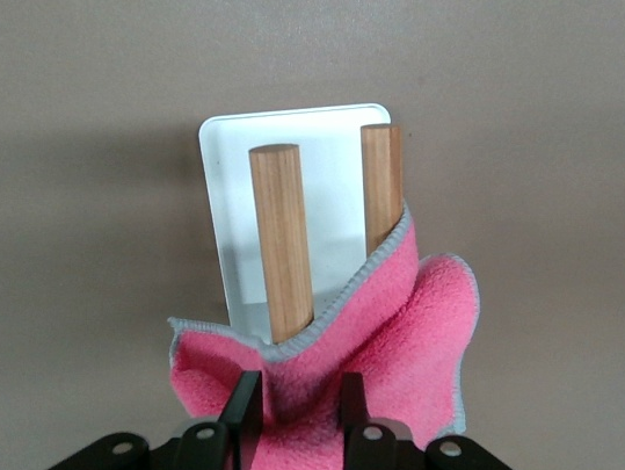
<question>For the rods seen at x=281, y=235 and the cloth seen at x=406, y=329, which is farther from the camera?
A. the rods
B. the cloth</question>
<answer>B.</answer>
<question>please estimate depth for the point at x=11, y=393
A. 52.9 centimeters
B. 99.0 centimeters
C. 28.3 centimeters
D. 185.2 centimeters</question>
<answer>C.</answer>
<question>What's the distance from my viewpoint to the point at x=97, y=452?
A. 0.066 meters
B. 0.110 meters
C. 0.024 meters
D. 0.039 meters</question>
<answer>B.</answer>
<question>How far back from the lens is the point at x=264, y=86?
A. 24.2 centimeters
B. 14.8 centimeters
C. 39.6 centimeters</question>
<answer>A.</answer>
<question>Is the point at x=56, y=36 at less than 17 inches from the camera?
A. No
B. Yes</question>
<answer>B.</answer>
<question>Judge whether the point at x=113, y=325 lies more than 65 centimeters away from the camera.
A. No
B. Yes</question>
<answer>A.</answer>
